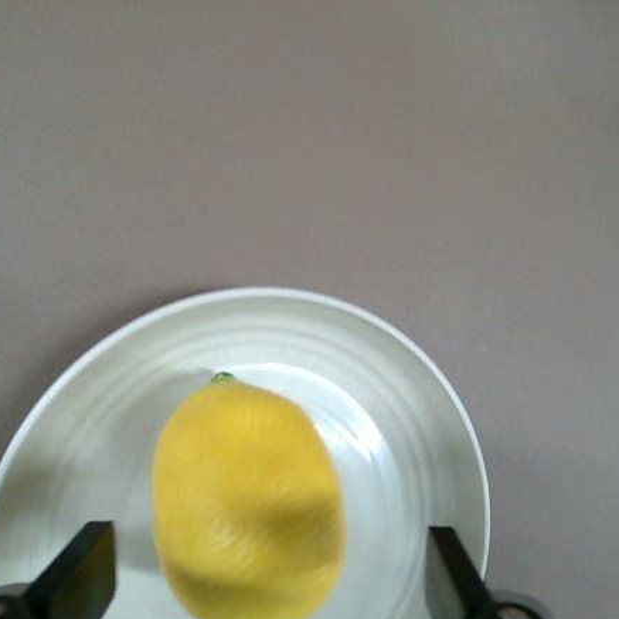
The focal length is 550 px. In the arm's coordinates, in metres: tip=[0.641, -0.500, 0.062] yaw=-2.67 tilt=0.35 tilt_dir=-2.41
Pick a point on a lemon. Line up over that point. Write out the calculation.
Lemon: pixel (250, 531)
Going straight down, the gripper lands at: (271, 553)
Offset right in the image ≈ -0.008 m
Offset up in the image ≈ 0.010 m
Image right, in the arm's axes = (cos(yaw), sin(yaw)) = (cos(-2.67), sin(-2.67)) = (-0.891, -0.454)
Image up, in the arm's axes = (-sin(yaw), cos(yaw)) = (0.454, -0.891)
Move = offset right × image right + offset up × image up = -0.008 × (-0.891, -0.454) + 0.010 × (0.454, -0.891) = (0.012, -0.005) m
Goal = tip + move = (0.641, -0.500) + (0.012, -0.005) = (0.653, -0.505) m
Distance to move = √(0.012² + (-0.005)²) = 0.013 m
Lined up before the move (within 0.02 m)? 0.013 < 0.02, so yes
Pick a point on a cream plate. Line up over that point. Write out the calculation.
Cream plate: pixel (391, 421)
Going straight down, the gripper lands at: (271, 553)
Offset right in the image ≈ 0.067 m
Offset up in the image ≈ 0.029 m
Image right, in the arm's axes = (cos(yaw), sin(yaw)) = (cos(-2.67), sin(-2.67)) = (-0.891, -0.454)
Image up, in the arm's axes = (-sin(yaw), cos(yaw)) = (0.454, -0.891)
Move = offset right × image right + offset up × image up = 0.067 × (-0.891, -0.454) + 0.029 × (0.454, -0.891) = (-0.047, -0.056) m
Goal = tip + move = (0.641, -0.500) + (-0.047, -0.056) = (0.594, -0.556) m
Distance to move = √((-0.047)² + (-0.056)²) = 0.073 m
Lined up before the move (within 0.02 m)? 0.073 ≥ 0.02, so no
